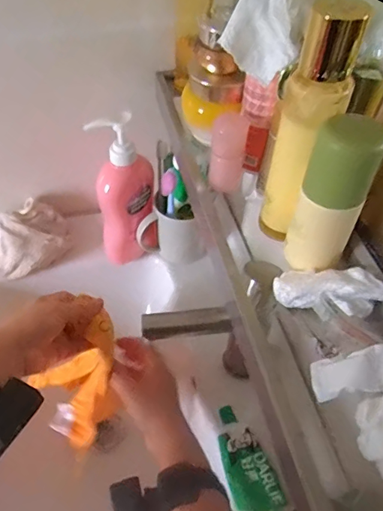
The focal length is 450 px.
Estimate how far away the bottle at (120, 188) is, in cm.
63.8
